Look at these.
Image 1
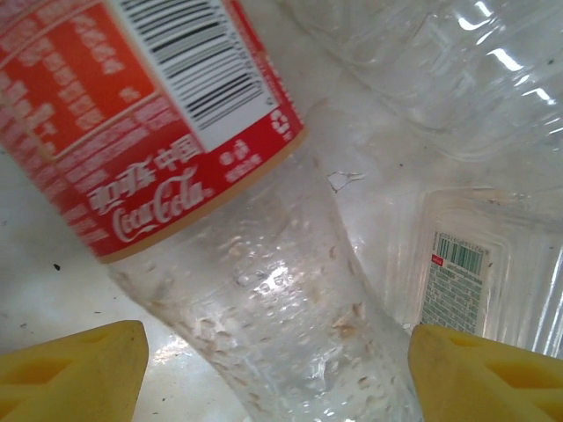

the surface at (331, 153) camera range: 13.0 cm
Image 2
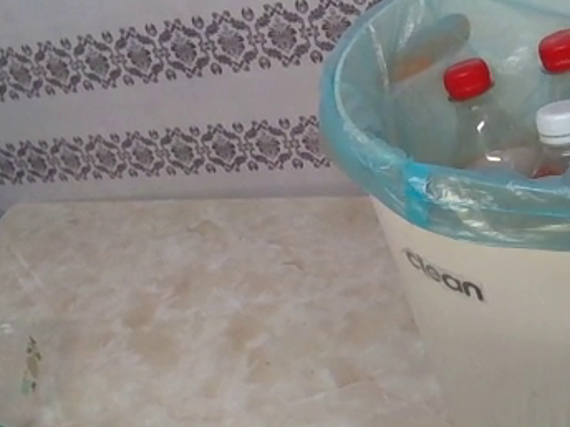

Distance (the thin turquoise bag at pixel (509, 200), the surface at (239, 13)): 49.3 cm
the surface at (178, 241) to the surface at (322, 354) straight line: 27.8 cm
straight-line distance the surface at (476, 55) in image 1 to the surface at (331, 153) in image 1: 6.9 cm
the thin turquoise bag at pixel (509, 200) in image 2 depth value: 24.3 cm
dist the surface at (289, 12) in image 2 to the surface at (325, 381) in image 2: 36.1 cm
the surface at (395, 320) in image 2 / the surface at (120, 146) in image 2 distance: 44.3 cm
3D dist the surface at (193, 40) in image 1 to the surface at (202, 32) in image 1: 0.3 cm
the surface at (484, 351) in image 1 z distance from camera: 7.4 cm
